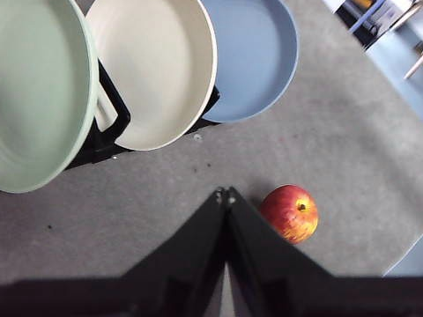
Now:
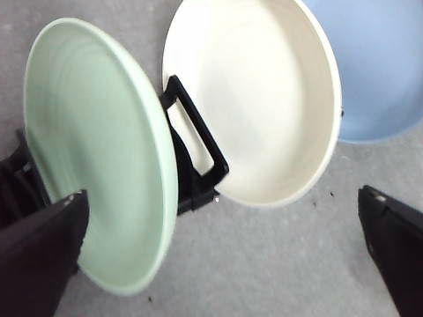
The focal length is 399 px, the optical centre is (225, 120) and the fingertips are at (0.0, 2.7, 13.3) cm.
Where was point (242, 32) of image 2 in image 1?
[148, 19]
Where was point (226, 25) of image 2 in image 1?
[135, 14]
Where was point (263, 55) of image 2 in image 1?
[164, 36]
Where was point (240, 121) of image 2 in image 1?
[140, 89]
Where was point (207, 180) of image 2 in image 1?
[110, 132]
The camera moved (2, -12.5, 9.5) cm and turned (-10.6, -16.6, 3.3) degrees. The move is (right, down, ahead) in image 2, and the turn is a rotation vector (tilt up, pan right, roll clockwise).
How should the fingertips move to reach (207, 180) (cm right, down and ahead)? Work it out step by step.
In image 1: (110, 132)
Lens distortion: small
Without the rotation = (110, 132) rotated by (10.6, 16.6, -3.3) degrees = (227, 61)
Disparity in y = 61 - 180 = -119 px
Pixels from centre = 61 - 120 = -59 px
Depth = (focal length * move down - pixels from centre * move ahead) / disparity = (399 * (-12.5) - (-59) * 9.5) / (-119) = (-4987.5 - (-560.5)) / (-119) = -4427 / (-119) = 37.2 cm
Right of the camera = (x - centre x) * depth / focal length = (207 - 225) * 37.2 / 399 = -1.7 cm
Down from the camera = (y - centre y) * depth / focal length = (180 - 120) * 37.2 / 399 = 5.6 cm
From the fingertips = (right, down, depth) - fingertips = (-1.7, 5.6, 37.2) - (0.0, 2.7, 13.3) = (-1.7, 2.9, 23.9) cm
Between the fingers? no
